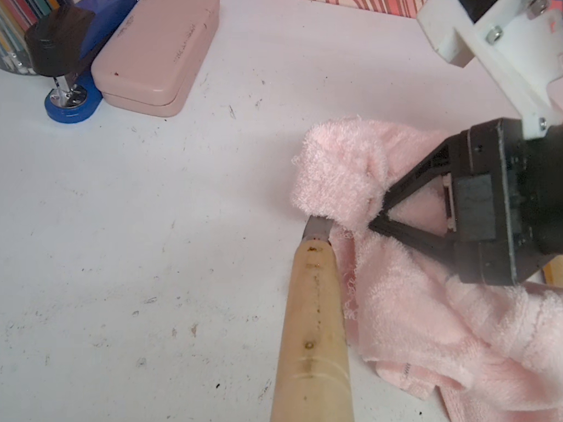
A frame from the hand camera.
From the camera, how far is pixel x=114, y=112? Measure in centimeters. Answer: 33.7 centimeters
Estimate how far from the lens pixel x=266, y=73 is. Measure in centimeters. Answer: 39.4 centimeters
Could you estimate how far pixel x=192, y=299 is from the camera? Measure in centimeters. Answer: 24.8 centimeters
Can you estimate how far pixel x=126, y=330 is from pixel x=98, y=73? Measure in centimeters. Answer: 19.8 centimeters
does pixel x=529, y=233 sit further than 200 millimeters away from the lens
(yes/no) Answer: no
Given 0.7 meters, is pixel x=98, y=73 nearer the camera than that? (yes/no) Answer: yes
